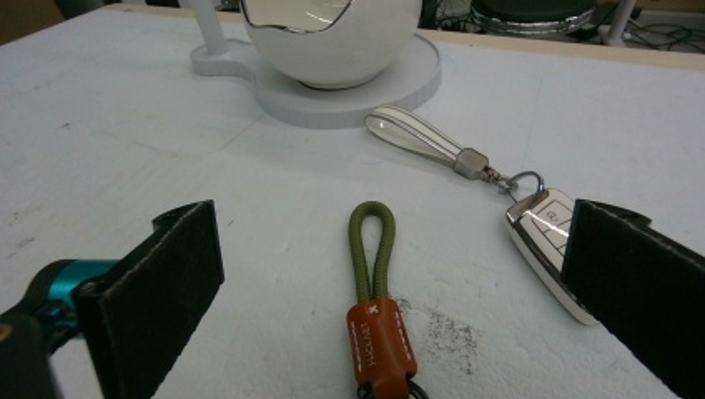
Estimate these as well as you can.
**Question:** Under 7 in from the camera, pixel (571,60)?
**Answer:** No

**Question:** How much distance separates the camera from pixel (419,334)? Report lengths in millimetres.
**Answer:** 157

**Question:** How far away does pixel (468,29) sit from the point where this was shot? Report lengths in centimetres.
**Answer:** 185

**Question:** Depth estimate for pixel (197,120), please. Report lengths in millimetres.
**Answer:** 302

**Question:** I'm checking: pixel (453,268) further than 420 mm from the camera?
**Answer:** No

